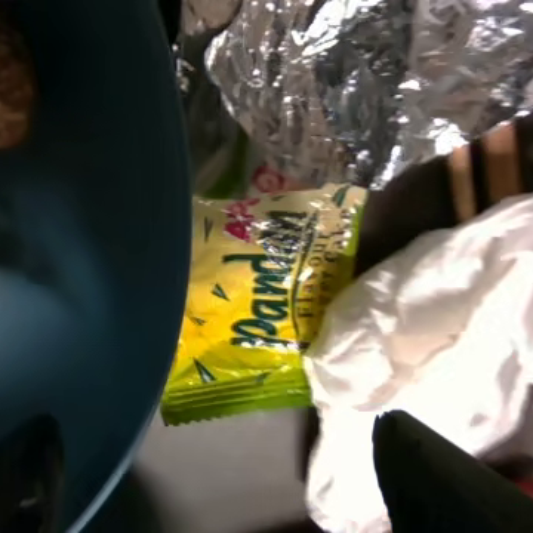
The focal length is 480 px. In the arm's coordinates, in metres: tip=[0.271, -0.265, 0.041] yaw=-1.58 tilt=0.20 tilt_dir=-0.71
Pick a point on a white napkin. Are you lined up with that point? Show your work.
White napkin: at (455, 327)
Spot straight below the gripper: (205, 385)
Error right in the picture ≈ 0.064 m
Error up in the picture ≈ 0.011 m
Picture right, in the arm's axes = (cos(yaw), sin(yaw)) = (cos(-1.58), sin(-1.58)) = (-0.009, -1.000)
Picture up, in the arm's axes = (-sin(yaw), cos(yaw)) = (1.000, -0.009)
Move = error right · picture right + error up · picture up = 0.064 · (-0.009, -1.000) + 0.011 · (1.000, -0.009) = (0.010, -0.064) m
Goal = tip + move = (0.271, -0.265) + (0.010, -0.064) = (0.281, -0.329) m
Length of the move = √(0.010² + (-0.064)²) = 0.065 m
Lined up (within 0.02 m)? 0.065 ≥ 0.02, so no
